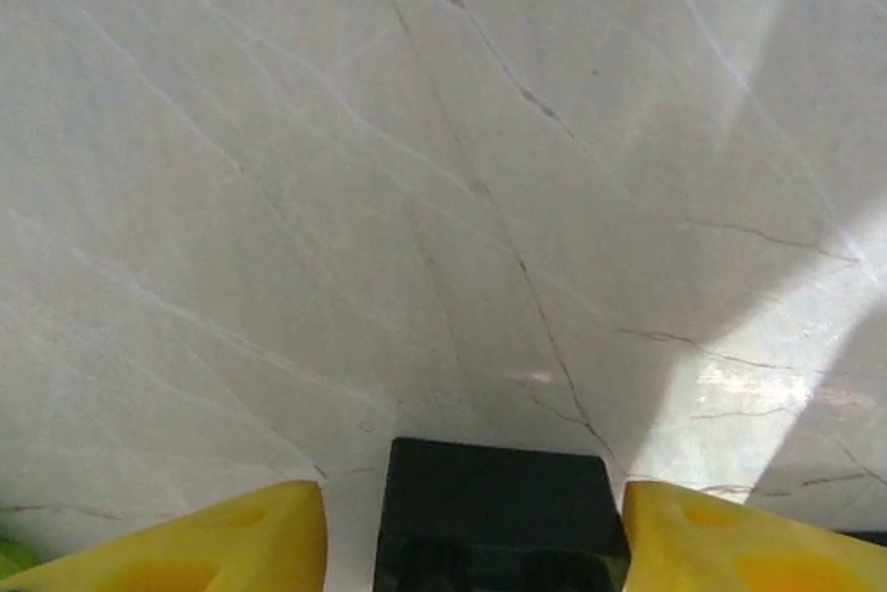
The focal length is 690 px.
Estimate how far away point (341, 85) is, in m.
0.081
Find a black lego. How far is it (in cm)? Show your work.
Pixel: (497, 536)
Endpoints: (377, 557), (623, 580)
Span in the image = sqrt((623 - 377)^2 + (580 - 557)^2) = 247 px
True span: about 3.0 cm
Depth = focal length * true span / span in the image = 690 * 3.0 / 247 = 8.4 cm
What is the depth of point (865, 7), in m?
0.078
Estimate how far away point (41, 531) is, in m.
0.107
